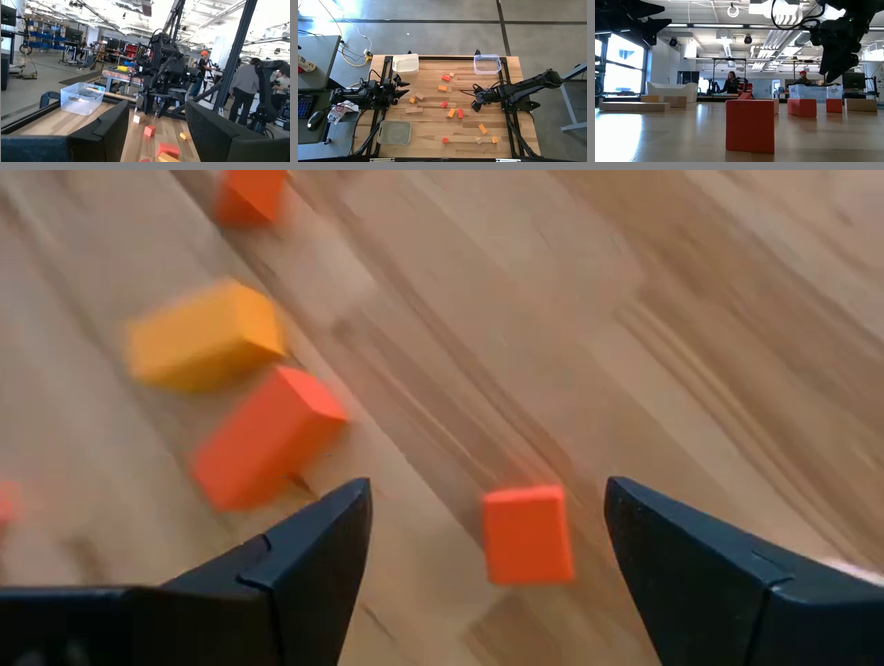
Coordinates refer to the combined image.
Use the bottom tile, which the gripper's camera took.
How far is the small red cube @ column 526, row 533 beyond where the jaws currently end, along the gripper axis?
Roughly 44 millimetres.
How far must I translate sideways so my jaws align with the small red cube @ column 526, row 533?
Right: 18 millimetres.
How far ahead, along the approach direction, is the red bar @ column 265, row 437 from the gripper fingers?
Roughly 70 millimetres.
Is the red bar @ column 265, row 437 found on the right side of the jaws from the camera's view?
No.
